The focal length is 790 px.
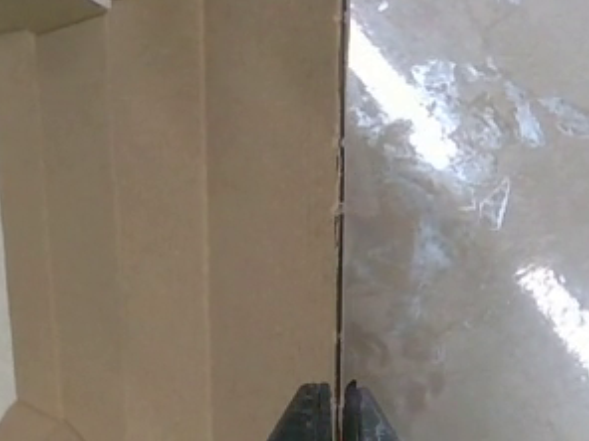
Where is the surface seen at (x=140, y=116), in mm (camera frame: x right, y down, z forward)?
(-47, -32, 250)

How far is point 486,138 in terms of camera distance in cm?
36.1

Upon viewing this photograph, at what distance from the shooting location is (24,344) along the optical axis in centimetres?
34.2

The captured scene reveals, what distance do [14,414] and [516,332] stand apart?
0.761ft

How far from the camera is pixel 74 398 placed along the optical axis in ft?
1.020

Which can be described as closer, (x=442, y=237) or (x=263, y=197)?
(x=263, y=197)

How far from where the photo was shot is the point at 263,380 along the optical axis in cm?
21.0

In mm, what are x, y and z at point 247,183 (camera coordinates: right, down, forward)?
(-12, -9, 205)

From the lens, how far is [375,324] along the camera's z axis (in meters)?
0.359

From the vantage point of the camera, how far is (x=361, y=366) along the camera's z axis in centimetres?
35.7

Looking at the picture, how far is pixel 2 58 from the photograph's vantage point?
31.3 centimetres

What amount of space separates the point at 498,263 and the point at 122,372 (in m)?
0.173

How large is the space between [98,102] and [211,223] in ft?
0.233

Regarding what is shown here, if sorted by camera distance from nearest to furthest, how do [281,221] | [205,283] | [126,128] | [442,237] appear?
1. [281,221]
2. [205,283]
3. [126,128]
4. [442,237]

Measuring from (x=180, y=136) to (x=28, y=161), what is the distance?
0.338ft

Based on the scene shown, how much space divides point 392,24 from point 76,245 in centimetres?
18.7

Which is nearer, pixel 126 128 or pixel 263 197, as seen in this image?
pixel 263 197

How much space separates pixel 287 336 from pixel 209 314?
42 millimetres

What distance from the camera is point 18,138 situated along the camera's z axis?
314 millimetres

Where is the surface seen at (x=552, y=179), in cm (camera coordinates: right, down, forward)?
(11.6, -1.8, 35.0)

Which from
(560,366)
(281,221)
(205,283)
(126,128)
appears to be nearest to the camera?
(281,221)

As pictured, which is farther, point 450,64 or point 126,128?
point 450,64

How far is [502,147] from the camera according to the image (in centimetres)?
35.8
